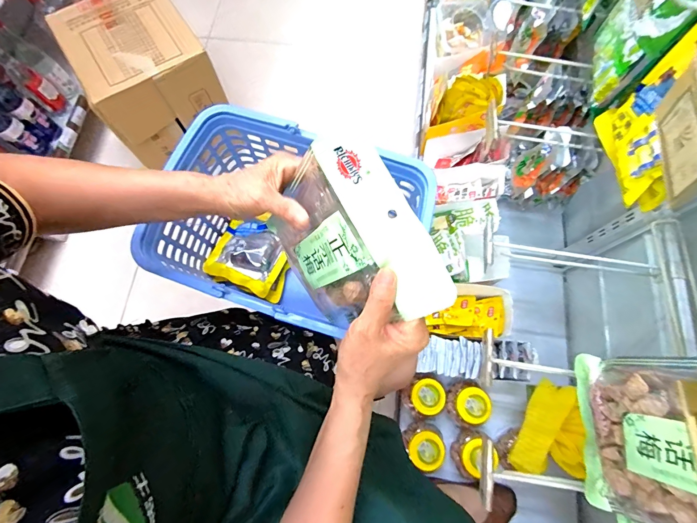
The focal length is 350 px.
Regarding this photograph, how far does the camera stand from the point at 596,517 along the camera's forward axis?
772 mm

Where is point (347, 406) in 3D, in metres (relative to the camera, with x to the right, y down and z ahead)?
(-0.001, 0.126, 0.305)

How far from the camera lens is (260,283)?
2.136 feet

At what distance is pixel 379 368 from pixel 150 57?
102.7 cm

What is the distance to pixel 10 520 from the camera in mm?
177

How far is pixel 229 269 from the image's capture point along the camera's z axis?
667mm

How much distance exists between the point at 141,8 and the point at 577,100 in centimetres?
115.7

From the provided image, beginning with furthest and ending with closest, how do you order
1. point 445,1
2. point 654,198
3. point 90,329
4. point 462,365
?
1. point 445,1
2. point 462,365
3. point 654,198
4. point 90,329

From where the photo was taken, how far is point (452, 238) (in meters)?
0.847

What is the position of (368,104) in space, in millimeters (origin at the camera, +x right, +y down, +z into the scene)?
(106, -821, 1824)

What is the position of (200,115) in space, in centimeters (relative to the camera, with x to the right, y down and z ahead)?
(-22.7, -22.3, 53.5)

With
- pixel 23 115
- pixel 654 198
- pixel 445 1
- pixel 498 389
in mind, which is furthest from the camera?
pixel 445 1

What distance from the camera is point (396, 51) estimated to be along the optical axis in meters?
1.721

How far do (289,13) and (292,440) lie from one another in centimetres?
196.2

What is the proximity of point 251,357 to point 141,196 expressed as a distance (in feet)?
0.843

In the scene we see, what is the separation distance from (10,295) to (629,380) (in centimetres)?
52.9

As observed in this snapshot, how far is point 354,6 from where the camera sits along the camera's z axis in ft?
5.657

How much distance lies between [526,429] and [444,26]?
1.164 metres

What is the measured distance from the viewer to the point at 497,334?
785 mm

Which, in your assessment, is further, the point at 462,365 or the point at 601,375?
the point at 462,365

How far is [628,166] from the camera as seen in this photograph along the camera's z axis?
1.478ft

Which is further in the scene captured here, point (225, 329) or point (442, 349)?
point (442, 349)

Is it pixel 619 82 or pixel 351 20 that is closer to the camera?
pixel 619 82
